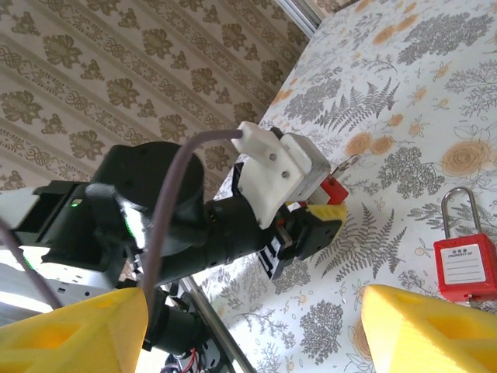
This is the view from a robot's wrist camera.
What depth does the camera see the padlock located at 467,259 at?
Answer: ~9.1 in
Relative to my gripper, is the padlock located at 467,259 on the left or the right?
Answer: right
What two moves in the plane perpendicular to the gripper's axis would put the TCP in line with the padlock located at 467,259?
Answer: 6.5 in right, then 3.0 in down
